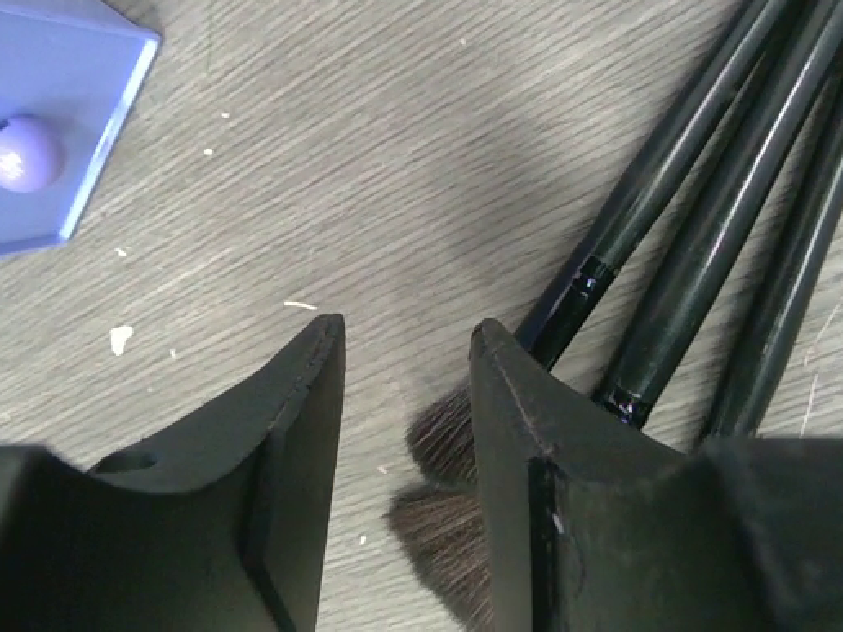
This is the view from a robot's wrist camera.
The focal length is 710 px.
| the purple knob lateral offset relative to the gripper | left: 3.6 inches |
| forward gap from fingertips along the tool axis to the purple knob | 1.7 inches |
